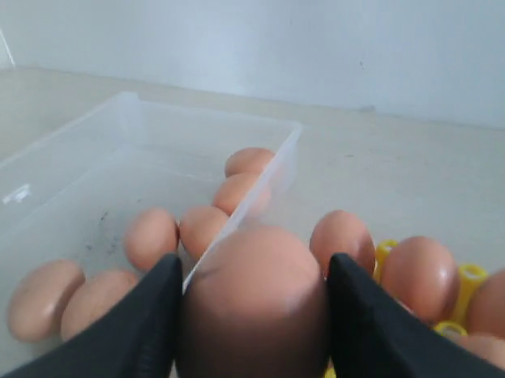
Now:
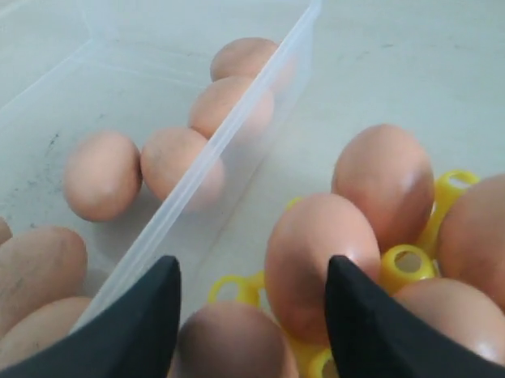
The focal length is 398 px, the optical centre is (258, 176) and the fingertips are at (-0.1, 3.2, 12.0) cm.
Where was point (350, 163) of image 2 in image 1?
[319, 235]
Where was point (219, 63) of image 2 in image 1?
[232, 164]
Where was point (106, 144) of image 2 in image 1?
[156, 216]
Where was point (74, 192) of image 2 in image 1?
[134, 250]
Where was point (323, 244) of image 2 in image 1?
[310, 276]
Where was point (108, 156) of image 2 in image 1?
[158, 224]
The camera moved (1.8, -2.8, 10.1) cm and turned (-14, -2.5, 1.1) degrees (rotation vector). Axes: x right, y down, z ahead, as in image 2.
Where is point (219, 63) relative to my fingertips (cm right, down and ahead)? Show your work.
Same point in image 1: (232, 164)
Lens distortion: small
Without the rotation = (232, 164) rotated by (14, 2.5, -1.1) degrees = (248, 64)
Parallax in x = 248 - 219 = 29 px
Pixels from centre = 248 - 258 = -10 px
Depth = (focal length * move right - pixels from centre * move ahead) / parallax = (398 * 1.8 - (-10) * 10.1) / 29 = (716.4 - (-101)) / 29 = 817.4 / 29 = 28.2 cm
Right of the camera = (x - centre x) * depth / focal length = (219 - 258) * 28.2 / 398 = -2.8 cm
Down from the camera = (y - centre y) * depth / focal length = (63 - 176) * 28.2 / 398 = -8.0 cm
From the fingertips = (right, down, depth) - fingertips = (-2.8, -8.0, 28.2) - (-0.1, 3.2, 12.0) = (-2.7, -11.2, 16.2) cm
Between the fingers? no
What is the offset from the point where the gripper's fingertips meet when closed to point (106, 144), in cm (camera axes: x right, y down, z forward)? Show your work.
Same point in image 1: (156, 216)
Lens distortion: small
Without the rotation = (156, 216) rotated by (14, 2.5, -1.1) degrees = (174, 120)
Parallax in x = 174 - 106 = 68 px
Pixels from centre = 174 - 258 = -84 px
Depth = (focal length * move right - pixels from centre * move ahead) / parallax = (398 * 1.8 - (-84) * 10.1) / 68 = (716.4 - (-848.4)) / 68 = 1564.8 / 68 = 23.0 cm
Right of the camera = (x - centre x) * depth / focal length = (106 - 258) * 23.0 / 398 = -8.8 cm
Down from the camera = (y - centre y) * depth / focal length = (144 - 176) * 23.0 / 398 = -1.8 cm
From the fingertips = (right, down, depth) - fingertips = (-8.8, -1.8, 23.0) - (-0.1, 3.2, 12.0) = (-8.7, -5.0, 11.0) cm
Between the fingers? no
